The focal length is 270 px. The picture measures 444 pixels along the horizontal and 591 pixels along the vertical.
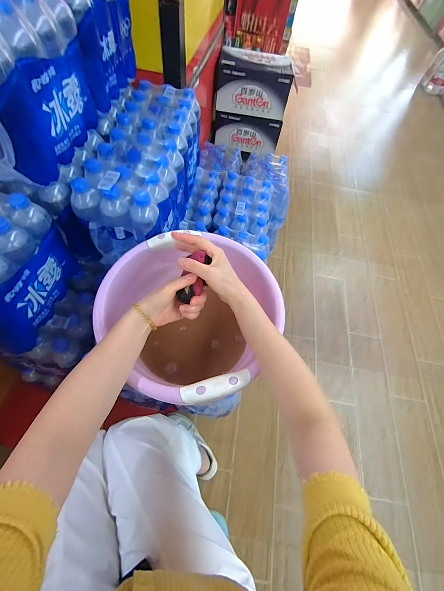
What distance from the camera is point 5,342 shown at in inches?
20.18

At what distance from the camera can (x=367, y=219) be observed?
5.157 feet

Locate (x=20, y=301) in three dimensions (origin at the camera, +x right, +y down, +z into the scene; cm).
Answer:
(-38.7, 1.1, 50.7)

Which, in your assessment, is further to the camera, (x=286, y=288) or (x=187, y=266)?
(x=286, y=288)

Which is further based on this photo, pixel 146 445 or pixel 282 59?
pixel 282 59

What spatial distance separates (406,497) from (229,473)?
620 millimetres

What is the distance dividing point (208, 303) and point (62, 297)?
0.35m

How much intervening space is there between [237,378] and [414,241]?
5.203 feet

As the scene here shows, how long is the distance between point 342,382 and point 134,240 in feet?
3.18

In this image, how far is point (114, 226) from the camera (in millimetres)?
565

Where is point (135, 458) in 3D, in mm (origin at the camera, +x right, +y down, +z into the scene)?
(-163, 305, 501)

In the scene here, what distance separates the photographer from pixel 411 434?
1.03 meters

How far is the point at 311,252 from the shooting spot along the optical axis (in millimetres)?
1437

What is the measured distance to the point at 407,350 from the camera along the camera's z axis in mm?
1213

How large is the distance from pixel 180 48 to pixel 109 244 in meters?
0.56

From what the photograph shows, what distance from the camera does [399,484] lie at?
957 mm

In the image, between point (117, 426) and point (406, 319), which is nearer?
point (117, 426)

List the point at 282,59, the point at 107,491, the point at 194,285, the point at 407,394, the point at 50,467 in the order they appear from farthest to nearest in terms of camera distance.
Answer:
the point at 282,59, the point at 407,394, the point at 107,491, the point at 194,285, the point at 50,467

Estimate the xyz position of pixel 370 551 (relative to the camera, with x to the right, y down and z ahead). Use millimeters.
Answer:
(129, 222, 236)

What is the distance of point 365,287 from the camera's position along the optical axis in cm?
133.8

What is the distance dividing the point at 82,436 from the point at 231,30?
2.71 metres

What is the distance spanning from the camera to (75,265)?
0.68 m

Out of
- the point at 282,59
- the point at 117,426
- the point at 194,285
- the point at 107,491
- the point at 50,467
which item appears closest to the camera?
the point at 50,467
